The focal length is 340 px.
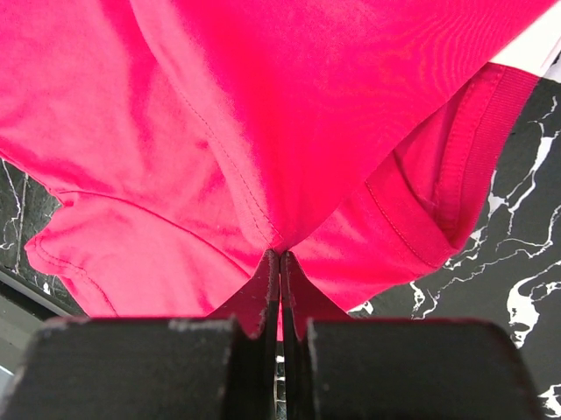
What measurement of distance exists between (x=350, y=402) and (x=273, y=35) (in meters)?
0.165

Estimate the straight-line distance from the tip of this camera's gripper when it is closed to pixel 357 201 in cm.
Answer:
6.6

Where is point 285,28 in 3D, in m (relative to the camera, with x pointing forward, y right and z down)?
(0.159, 0.001, -0.086)

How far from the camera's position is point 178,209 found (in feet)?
0.762

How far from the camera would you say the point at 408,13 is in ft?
0.481

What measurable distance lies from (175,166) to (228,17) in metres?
0.097

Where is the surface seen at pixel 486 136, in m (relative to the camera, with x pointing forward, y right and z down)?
(0.159, 0.095, -0.036)

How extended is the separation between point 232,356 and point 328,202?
0.433ft

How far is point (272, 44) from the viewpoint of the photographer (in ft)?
0.527

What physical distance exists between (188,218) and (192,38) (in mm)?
115

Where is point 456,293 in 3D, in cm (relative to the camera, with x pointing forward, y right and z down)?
(20.3, 10.3, 4.8)

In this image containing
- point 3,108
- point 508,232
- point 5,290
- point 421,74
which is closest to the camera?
point 421,74

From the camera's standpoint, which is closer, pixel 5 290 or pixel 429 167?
pixel 429 167

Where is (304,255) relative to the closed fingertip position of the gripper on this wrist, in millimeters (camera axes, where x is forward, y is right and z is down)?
(68, 15, 7)

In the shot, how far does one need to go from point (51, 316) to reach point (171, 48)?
0.300 metres

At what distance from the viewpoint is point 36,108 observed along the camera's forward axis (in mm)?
231

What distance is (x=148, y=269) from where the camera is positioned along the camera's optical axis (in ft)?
0.872

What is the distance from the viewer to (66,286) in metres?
0.300

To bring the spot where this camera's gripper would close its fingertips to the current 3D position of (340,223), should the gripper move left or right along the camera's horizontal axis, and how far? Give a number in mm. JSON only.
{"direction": "right", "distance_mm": 35}

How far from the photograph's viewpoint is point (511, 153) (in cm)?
16.4

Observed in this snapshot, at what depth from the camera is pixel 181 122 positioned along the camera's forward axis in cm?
20.6

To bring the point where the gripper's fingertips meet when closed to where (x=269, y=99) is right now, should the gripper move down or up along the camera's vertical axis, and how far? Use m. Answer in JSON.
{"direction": "up", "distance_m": 0.073}

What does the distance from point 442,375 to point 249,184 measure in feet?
0.449

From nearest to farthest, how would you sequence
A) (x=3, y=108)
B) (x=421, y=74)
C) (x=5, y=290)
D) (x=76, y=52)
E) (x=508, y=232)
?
1. (x=421, y=74)
2. (x=508, y=232)
3. (x=76, y=52)
4. (x=3, y=108)
5. (x=5, y=290)

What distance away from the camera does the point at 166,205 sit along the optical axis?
23.3 centimetres

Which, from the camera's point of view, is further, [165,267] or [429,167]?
[165,267]

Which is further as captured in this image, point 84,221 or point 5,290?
point 5,290
